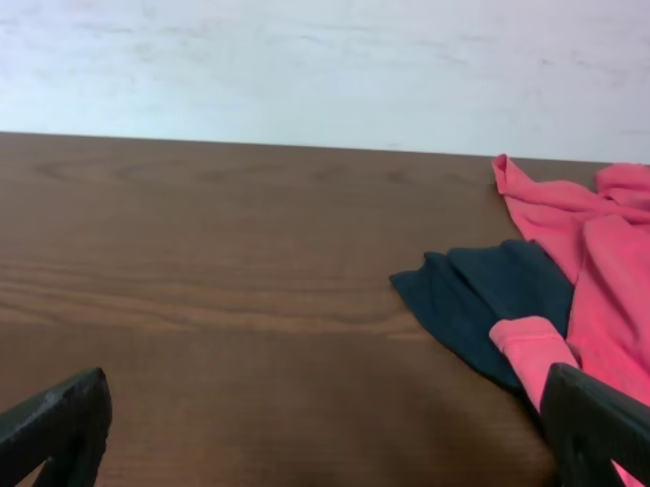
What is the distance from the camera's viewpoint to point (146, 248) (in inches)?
15.71

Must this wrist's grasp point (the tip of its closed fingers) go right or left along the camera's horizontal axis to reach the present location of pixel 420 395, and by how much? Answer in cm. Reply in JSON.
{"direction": "right", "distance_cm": 6.3}

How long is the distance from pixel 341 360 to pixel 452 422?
0.268ft

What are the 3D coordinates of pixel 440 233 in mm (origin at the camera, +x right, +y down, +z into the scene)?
(117, -10, 444)

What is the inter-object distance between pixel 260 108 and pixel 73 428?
53.2 cm

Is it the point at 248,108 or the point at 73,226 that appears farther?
the point at 248,108

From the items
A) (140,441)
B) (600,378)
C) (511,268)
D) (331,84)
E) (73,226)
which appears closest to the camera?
(140,441)

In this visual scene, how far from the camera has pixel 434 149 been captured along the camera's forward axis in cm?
59.7

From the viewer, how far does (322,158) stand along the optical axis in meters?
0.57

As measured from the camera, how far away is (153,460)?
0.24 metres

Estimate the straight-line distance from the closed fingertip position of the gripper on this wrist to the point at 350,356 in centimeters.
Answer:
22.1

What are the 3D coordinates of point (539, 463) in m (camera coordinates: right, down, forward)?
(0.124, 0.127, 0.253)

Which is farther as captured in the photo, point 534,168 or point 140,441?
point 534,168

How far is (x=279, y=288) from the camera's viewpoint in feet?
1.20

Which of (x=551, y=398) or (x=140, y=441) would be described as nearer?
(x=551, y=398)

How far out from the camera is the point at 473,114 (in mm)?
568

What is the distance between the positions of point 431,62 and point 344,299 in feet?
1.11

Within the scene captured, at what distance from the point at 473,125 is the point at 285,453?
0.48m

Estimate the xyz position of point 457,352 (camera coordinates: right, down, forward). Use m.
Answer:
(0.094, 0.077, 0.312)

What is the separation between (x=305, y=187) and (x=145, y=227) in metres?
0.18

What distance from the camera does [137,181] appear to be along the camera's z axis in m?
0.50

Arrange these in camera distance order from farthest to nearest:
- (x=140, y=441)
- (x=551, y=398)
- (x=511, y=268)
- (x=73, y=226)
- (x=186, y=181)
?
(x=186, y=181) > (x=73, y=226) > (x=511, y=268) > (x=140, y=441) > (x=551, y=398)

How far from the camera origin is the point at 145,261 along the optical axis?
0.38 m

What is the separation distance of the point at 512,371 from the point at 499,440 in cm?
4.2

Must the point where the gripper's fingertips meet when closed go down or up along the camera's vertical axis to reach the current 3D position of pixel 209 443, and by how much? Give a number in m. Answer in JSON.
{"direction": "down", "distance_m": 0.081}

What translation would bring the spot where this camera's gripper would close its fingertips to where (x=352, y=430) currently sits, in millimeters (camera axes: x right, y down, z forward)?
(18, 79, 170)

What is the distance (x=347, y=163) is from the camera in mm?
563
